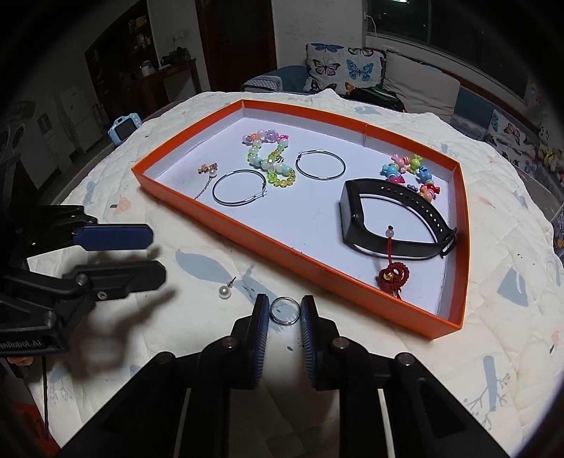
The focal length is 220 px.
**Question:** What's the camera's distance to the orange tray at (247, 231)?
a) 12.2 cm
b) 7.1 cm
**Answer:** a

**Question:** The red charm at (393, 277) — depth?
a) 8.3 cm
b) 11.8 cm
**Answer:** b

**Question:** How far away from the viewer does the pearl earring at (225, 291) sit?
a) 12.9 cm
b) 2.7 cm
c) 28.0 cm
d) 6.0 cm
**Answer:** a

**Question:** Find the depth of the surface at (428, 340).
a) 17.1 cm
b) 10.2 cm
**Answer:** b

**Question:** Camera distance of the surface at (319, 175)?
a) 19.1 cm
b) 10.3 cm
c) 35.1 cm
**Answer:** a

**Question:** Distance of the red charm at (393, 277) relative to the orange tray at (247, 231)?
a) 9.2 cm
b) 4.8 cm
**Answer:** a

